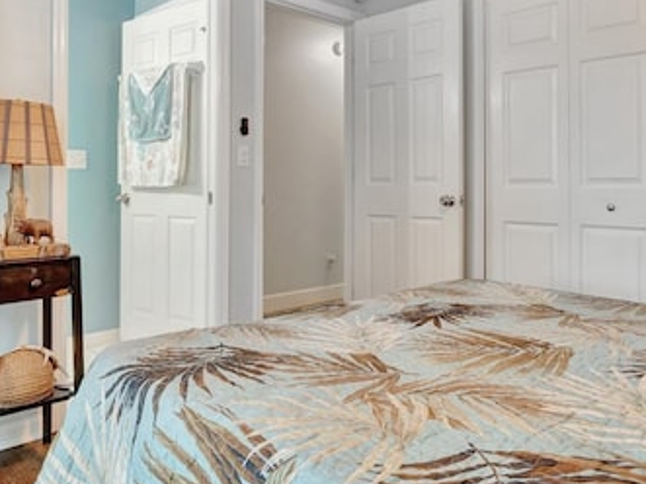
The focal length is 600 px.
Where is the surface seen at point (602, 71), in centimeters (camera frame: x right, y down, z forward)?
(135, -83, 289)

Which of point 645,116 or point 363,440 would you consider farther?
point 645,116

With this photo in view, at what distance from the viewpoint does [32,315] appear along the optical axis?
2.50m

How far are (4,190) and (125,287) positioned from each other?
1555 millimetres

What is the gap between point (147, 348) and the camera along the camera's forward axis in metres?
1.42

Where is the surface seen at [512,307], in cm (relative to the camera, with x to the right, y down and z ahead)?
(58, 19, 189)

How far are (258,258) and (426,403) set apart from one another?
2.35 meters

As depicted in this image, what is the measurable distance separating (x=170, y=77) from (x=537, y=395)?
2.77 m

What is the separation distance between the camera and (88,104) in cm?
376

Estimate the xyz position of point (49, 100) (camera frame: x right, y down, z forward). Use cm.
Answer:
(-115, -59, 246)

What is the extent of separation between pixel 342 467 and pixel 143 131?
9.84 ft

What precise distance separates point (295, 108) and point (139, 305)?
214 centimetres

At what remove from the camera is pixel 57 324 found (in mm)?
2560

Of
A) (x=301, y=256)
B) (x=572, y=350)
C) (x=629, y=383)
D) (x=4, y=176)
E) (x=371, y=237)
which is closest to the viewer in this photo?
(x=629, y=383)

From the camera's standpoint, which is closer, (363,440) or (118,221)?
(363,440)

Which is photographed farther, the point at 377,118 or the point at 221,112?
the point at 377,118

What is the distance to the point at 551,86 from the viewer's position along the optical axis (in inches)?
121

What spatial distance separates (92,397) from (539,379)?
91cm

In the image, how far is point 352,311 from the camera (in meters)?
1.83

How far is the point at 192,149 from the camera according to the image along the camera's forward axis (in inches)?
129

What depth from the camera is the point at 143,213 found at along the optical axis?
363 cm

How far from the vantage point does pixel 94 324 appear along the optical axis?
3.87 metres

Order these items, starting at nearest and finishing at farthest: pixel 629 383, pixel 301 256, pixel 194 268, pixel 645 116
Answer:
pixel 629 383, pixel 645 116, pixel 194 268, pixel 301 256
